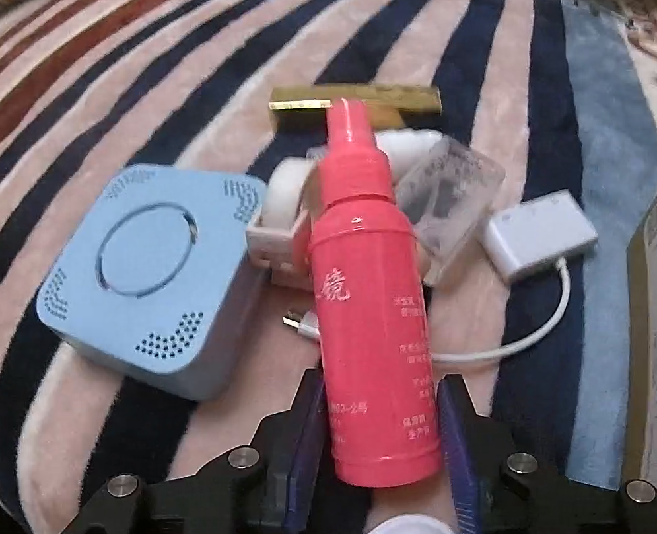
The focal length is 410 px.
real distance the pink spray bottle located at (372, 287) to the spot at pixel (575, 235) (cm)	10
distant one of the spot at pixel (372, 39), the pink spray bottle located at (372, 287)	spot at pixel (372, 39)
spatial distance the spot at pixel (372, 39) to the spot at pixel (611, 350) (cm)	24
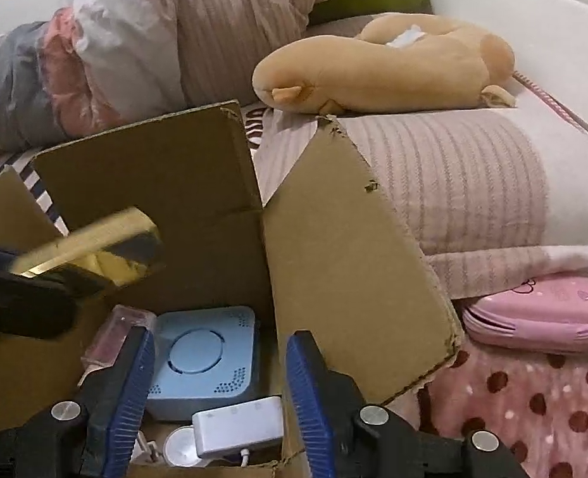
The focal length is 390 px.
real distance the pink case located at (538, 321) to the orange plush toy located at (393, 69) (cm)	29
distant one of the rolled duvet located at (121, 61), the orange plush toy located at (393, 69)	rolled duvet
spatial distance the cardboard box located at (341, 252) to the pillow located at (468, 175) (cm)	19
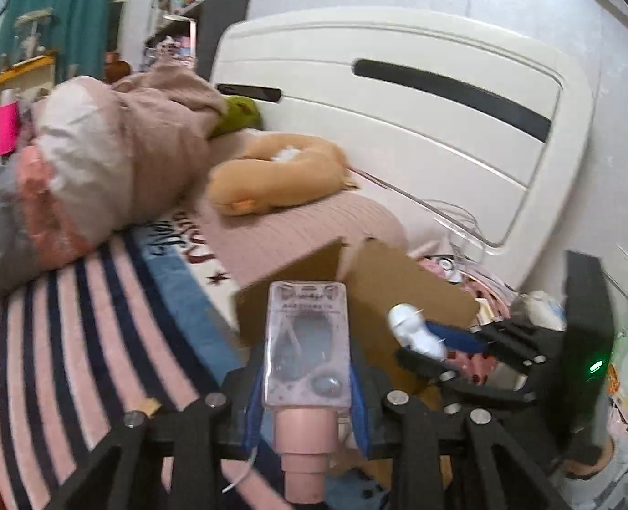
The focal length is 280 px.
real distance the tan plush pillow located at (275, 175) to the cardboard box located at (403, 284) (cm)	32
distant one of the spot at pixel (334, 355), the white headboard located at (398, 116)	white headboard located at (398, 116)
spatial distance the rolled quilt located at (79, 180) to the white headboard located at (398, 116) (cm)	70
